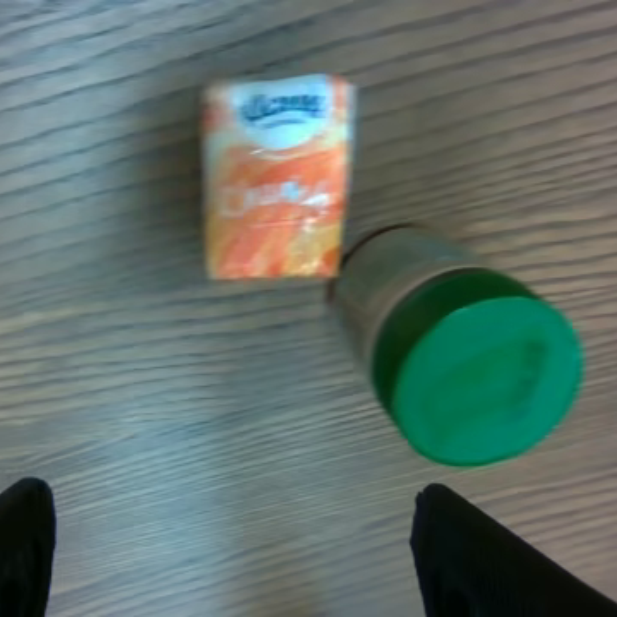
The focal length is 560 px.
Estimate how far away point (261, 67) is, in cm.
21.6
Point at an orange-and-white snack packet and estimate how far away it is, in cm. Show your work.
Pixel: (280, 122)
Edge pixels: (278, 82), (281, 277)
Apparent size = sqrt((281 - 278)^2 + (277 - 82)^2) = 195 px
Physical size: about 7.3 cm
Depth = focal length * physical size / apparent size = 560 * 7.3 / 195 = 21.0 cm
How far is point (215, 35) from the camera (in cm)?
21.0
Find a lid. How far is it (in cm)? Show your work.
Pixel: (485, 388)
Edge pixels: (410, 443), (565, 319)
Apparent size = sqrt((565 - 410)^2 + (443 - 319)^2) = 198 px
Physical size: about 6.3 cm
Depth = focal length * physical size / apparent size = 560 * 6.3 / 198 = 17.8 cm
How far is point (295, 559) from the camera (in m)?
0.32
